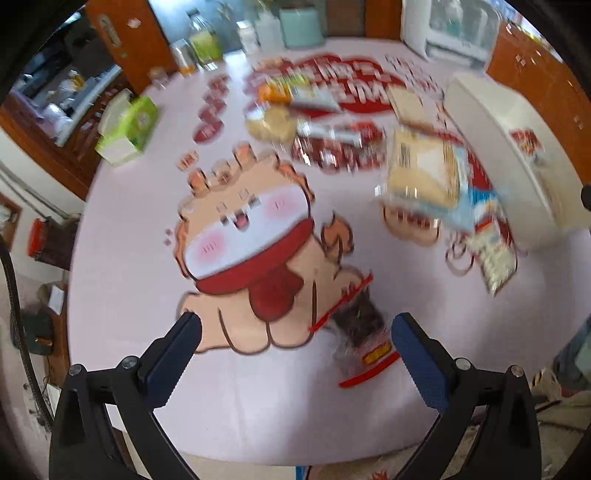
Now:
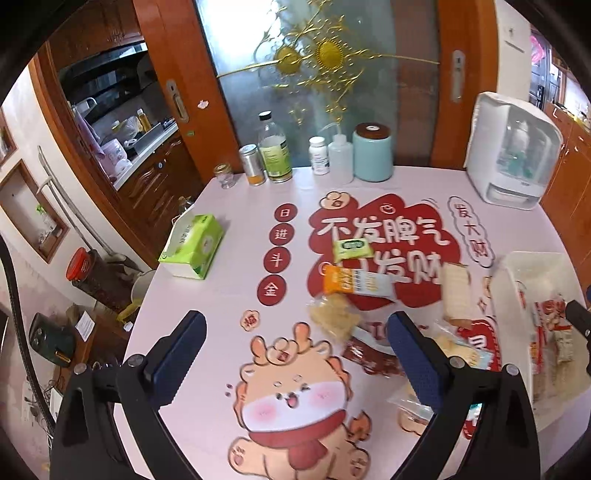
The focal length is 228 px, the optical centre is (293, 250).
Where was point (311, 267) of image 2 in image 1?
[247, 104]
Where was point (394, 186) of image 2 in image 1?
[328, 49]
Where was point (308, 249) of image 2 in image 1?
[243, 95]
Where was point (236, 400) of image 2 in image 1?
[177, 246]
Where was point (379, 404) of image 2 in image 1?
[352, 204]
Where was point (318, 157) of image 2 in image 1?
[247, 38]
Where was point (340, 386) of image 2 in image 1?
[296, 190]
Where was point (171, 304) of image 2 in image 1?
[111, 188]
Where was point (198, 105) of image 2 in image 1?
[129, 25]
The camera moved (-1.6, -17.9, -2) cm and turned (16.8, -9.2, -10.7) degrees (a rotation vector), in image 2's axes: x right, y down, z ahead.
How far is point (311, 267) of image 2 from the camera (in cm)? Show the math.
In image 1: (247, 104)
Lens distortion: too large to triangulate
Depth ≈ 41.0 cm
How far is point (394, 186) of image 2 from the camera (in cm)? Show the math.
In image 1: (328, 49)
Lens distortion: too large to triangulate
Depth ≈ 51.3 cm
